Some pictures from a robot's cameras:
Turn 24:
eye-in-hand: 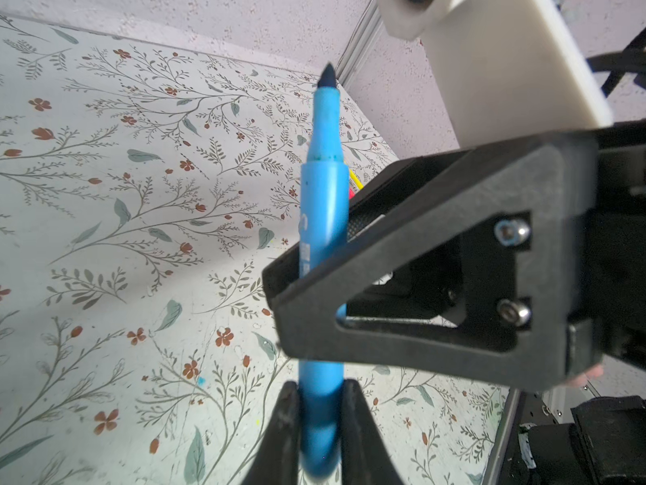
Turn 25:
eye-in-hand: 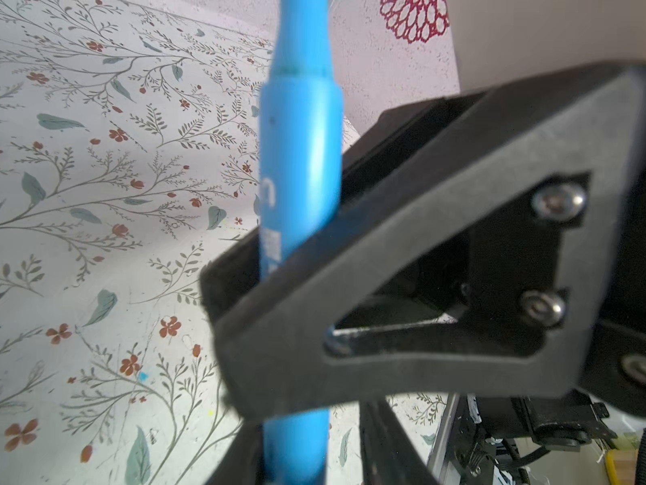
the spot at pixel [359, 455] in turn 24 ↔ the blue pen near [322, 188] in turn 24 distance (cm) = 6.2
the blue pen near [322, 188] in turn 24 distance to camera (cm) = 7.8
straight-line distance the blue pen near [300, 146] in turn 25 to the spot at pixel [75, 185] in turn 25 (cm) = 29.2
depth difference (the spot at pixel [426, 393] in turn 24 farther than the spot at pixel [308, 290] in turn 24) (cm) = 26.8
